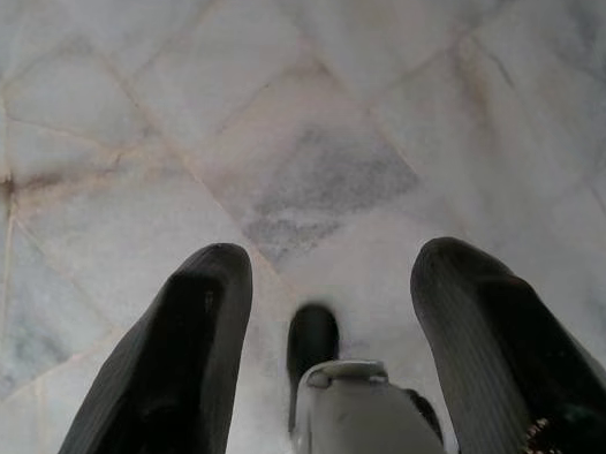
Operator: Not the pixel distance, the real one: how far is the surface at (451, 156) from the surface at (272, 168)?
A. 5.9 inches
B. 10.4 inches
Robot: B
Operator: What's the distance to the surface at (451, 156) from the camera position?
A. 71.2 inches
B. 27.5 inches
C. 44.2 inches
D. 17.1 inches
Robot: B
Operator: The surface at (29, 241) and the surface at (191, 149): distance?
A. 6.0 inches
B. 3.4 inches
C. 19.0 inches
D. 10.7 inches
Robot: D
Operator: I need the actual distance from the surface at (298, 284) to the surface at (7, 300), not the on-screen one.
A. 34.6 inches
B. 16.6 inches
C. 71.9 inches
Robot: B
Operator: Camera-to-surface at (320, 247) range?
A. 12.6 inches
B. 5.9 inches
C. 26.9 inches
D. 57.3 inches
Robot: C
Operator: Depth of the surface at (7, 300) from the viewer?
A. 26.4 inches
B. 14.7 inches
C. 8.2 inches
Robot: A
